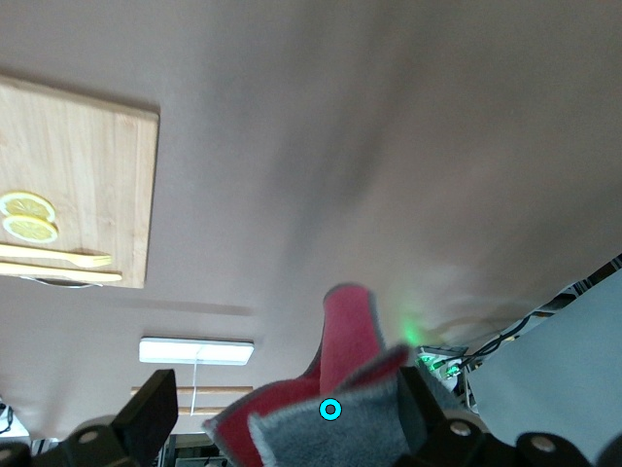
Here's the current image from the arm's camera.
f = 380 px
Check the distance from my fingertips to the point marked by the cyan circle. Approximately 2.7 cm.
